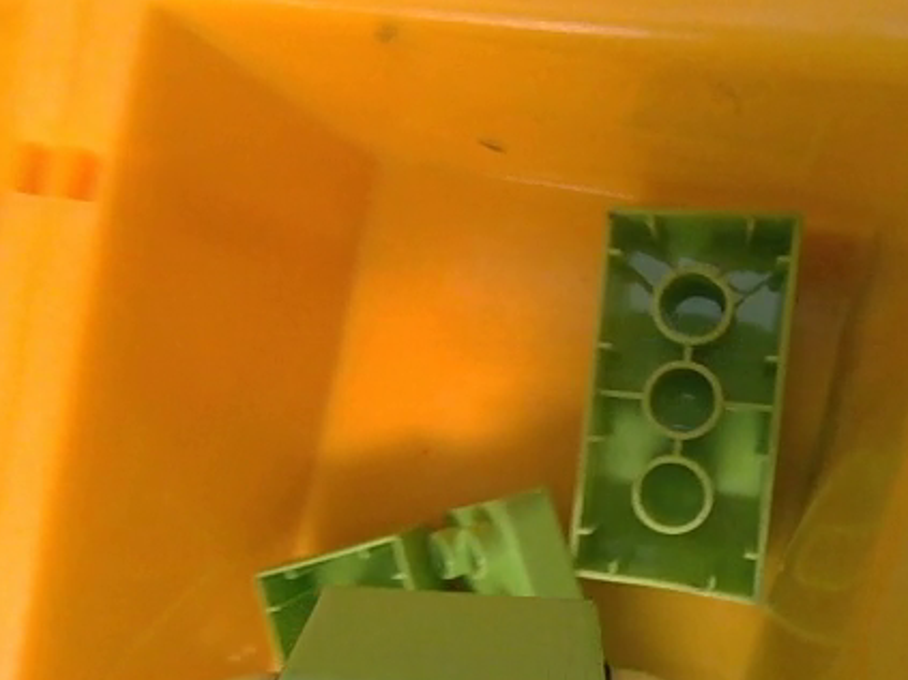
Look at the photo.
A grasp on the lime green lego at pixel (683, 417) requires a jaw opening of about 3.1 cm.
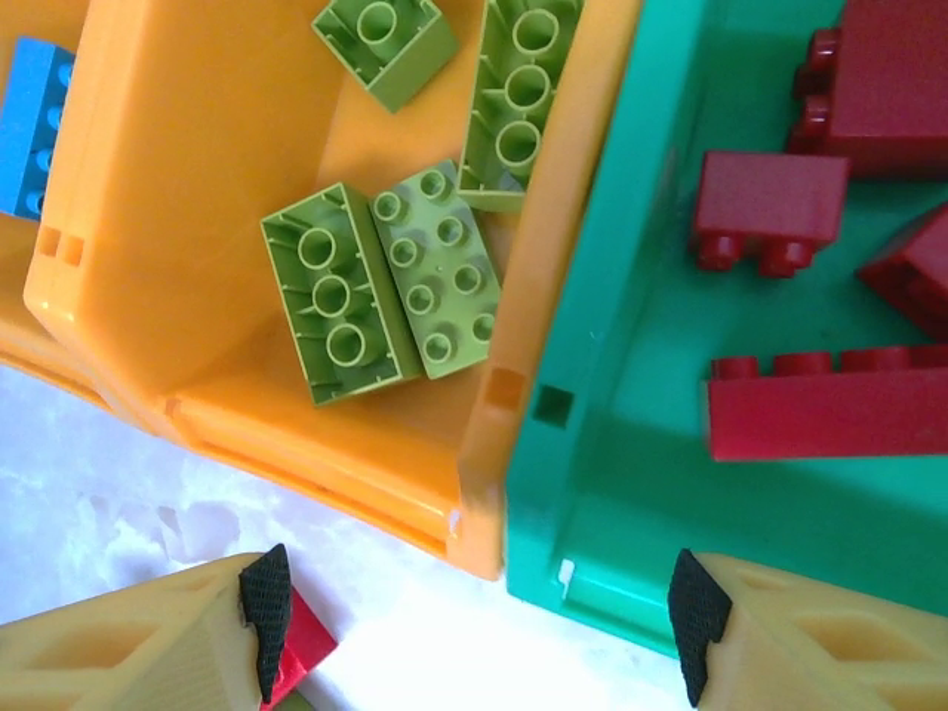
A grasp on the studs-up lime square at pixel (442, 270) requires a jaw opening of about 3.0 cm.
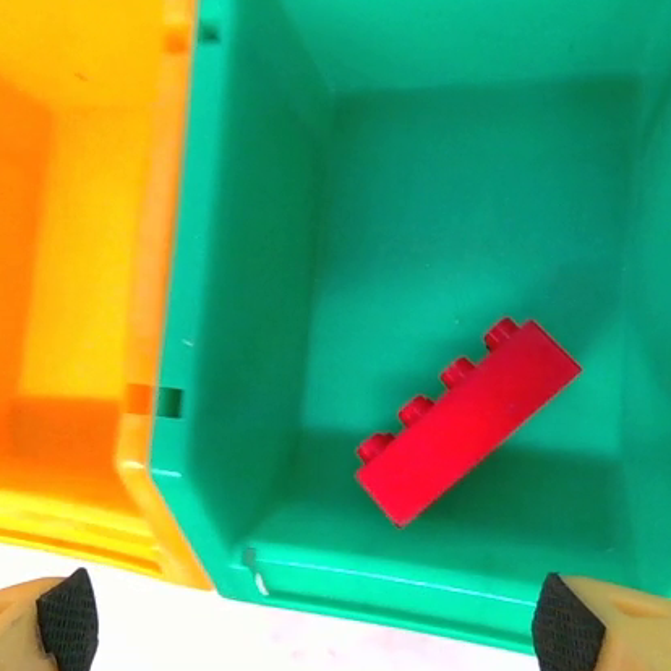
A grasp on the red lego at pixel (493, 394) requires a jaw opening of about 1.9 cm.
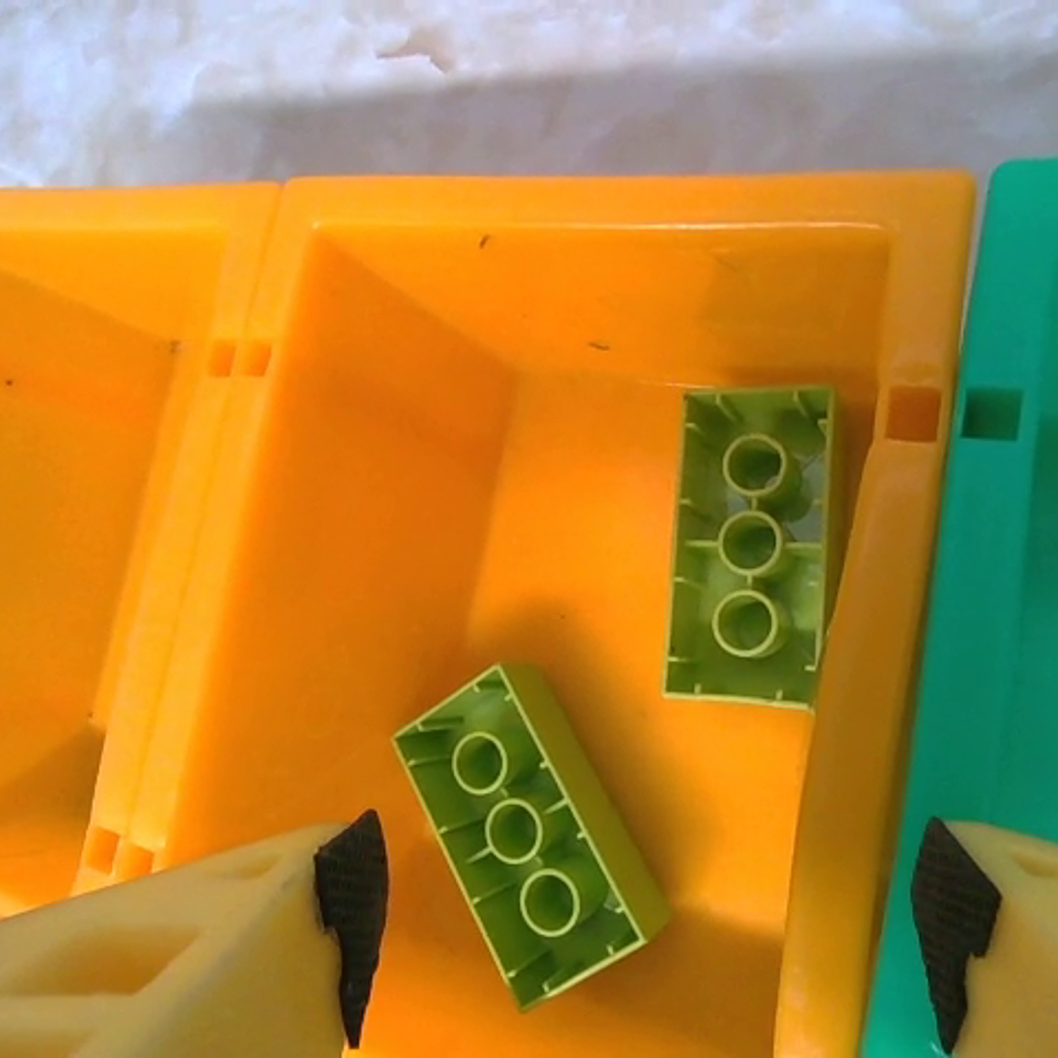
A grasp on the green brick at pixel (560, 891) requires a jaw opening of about 3.5 cm.
